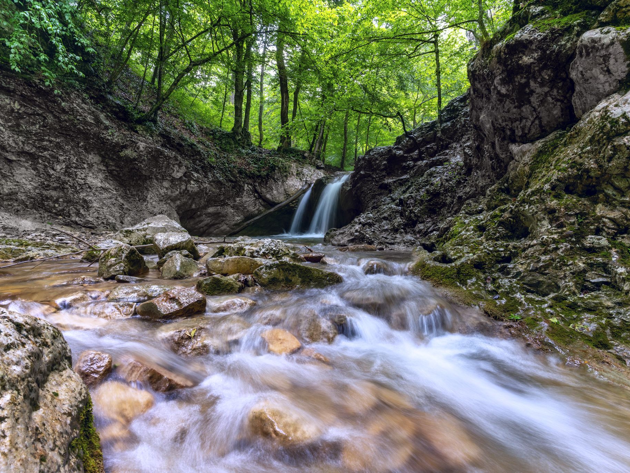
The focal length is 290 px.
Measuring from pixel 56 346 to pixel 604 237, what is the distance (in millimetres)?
5252

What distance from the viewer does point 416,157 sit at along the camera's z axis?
10.8 meters

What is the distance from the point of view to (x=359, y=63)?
9460 millimetres

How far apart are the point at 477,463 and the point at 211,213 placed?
1160cm

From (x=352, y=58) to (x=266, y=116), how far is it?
15.6 meters

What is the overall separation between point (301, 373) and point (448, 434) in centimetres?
136

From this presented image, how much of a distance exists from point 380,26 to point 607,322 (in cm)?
1001

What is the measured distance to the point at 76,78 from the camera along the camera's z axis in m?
8.77

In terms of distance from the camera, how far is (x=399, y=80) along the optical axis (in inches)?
652

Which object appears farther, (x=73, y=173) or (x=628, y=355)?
(x=73, y=173)

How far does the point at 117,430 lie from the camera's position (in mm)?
1912

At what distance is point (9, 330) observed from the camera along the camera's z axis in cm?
135

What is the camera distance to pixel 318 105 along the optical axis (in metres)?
11.9

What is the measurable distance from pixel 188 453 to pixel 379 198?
9890 mm

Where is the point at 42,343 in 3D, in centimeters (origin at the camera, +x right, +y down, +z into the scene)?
(-141, 55, 153)

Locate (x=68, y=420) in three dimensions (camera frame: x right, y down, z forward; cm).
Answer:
(-113, 84, 135)

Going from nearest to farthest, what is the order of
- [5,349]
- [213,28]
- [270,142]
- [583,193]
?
[5,349] < [583,193] < [213,28] < [270,142]

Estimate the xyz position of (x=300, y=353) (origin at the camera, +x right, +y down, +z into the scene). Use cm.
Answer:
(-15, 128, 320)

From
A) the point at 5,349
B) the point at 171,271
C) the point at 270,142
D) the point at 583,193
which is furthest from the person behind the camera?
the point at 270,142

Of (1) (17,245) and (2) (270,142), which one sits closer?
(1) (17,245)

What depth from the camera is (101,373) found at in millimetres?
2242

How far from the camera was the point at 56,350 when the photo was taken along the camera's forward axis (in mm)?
1628
